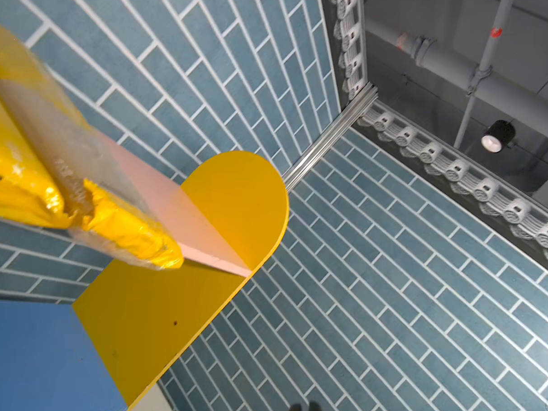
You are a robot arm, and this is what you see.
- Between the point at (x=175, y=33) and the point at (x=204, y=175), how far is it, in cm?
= 19.6
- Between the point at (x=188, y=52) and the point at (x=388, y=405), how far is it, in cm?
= 74.0
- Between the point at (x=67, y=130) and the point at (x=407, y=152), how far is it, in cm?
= 75.5
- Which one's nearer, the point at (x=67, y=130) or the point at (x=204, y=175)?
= point at (x=67, y=130)
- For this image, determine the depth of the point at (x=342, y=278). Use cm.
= 74.2
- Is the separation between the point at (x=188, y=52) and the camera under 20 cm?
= no
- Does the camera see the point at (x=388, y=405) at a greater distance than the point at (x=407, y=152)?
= no
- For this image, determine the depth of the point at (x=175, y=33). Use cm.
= 48.2
